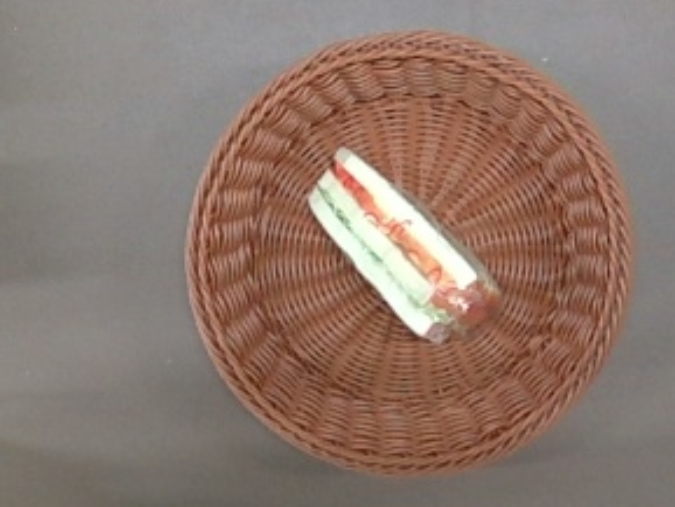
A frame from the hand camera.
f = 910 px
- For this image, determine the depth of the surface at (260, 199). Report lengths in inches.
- 23.3 inches
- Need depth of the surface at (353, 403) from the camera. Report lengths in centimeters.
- 61.1 centimeters
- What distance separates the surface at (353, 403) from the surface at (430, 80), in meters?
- 0.219 meters
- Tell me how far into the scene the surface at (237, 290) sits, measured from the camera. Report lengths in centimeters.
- 59.1 centimeters
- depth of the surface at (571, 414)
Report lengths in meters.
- 0.629 meters
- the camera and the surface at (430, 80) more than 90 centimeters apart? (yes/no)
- No
